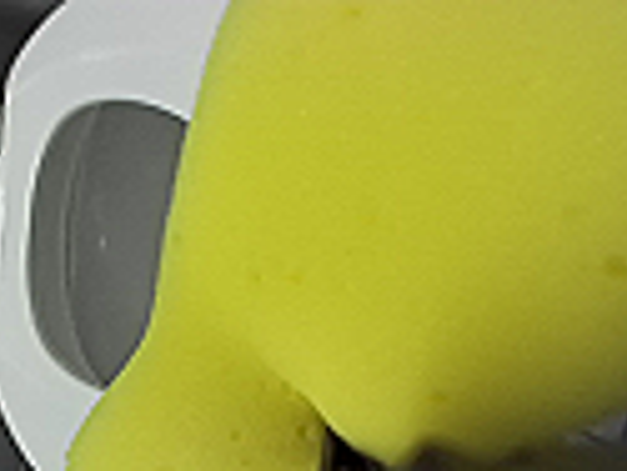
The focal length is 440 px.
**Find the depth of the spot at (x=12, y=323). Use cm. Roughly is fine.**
39 centimeters

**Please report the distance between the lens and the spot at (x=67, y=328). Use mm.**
407 millimeters

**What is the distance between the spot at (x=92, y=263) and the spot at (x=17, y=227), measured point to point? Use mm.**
76 millimeters

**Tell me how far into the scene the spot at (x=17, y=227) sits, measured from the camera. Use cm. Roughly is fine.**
40 centimeters

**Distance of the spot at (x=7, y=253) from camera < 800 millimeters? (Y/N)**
Y

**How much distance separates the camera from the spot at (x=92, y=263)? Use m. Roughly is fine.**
0.45 meters

